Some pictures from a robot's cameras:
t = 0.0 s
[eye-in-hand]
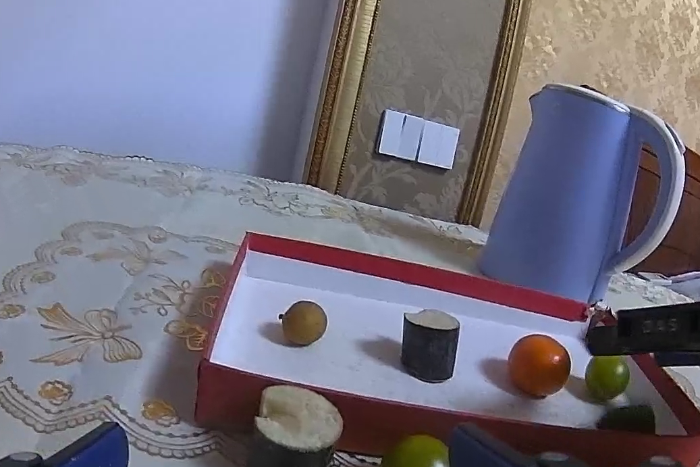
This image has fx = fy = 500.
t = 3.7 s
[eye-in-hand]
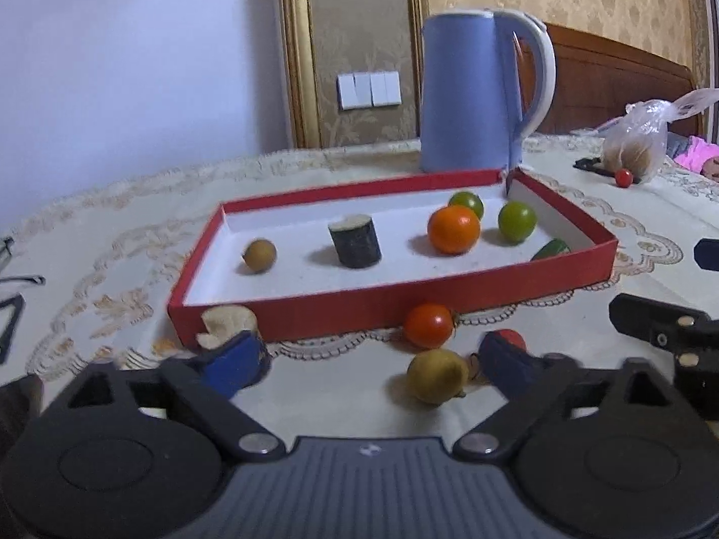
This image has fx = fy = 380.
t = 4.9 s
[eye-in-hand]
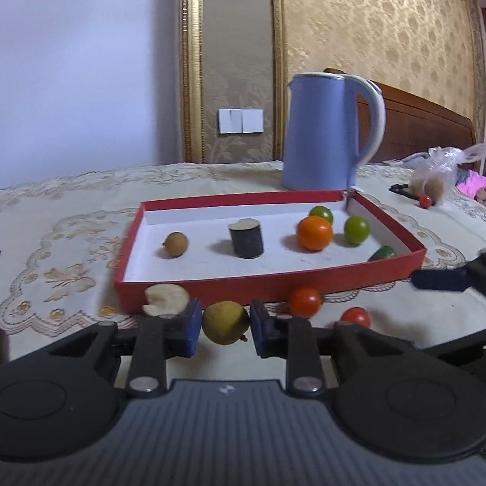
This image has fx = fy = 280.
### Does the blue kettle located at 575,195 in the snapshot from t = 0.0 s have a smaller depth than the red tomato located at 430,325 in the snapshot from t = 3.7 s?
no

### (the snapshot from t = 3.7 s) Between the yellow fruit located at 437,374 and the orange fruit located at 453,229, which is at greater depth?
the orange fruit

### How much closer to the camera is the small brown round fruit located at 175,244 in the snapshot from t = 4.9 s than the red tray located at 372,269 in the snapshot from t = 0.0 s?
8.5 centimetres

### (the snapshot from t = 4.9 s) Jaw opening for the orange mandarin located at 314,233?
4.4 centimetres

